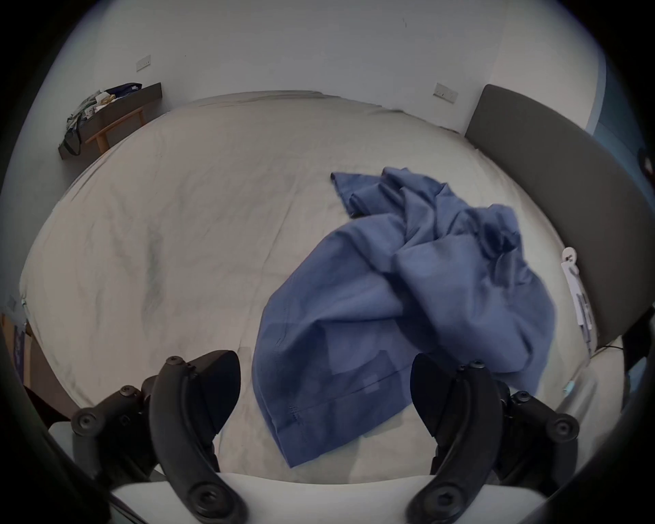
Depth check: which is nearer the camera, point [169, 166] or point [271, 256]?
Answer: Point [271, 256]
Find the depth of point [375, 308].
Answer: 13.6 cm
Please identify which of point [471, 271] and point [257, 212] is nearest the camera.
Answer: Point [471, 271]
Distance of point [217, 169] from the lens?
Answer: 26.0 cm
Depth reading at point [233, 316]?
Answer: 13.9 cm
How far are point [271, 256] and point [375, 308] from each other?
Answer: 10.4 cm
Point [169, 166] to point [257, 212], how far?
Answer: 26.5 cm
